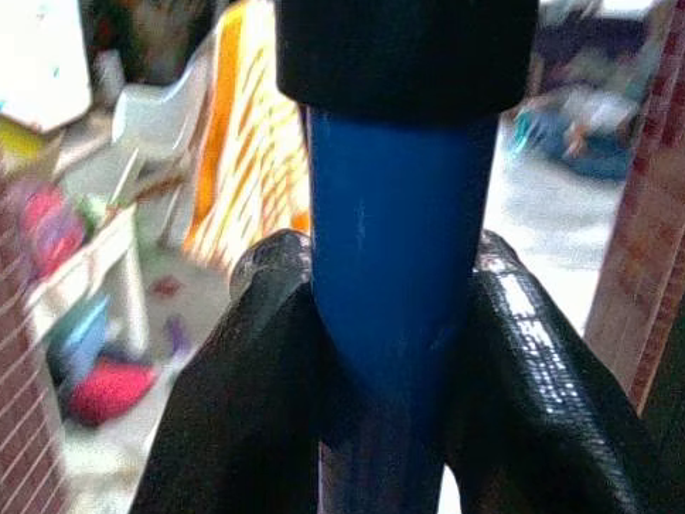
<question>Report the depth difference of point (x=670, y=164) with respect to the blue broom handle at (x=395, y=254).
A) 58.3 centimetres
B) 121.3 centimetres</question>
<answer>A</answer>
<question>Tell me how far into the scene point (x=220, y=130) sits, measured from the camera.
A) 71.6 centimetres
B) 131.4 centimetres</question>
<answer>B</answer>
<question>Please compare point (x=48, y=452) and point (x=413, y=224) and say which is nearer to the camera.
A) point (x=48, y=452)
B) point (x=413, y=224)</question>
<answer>B</answer>
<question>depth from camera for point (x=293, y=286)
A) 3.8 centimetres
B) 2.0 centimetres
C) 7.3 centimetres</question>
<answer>C</answer>
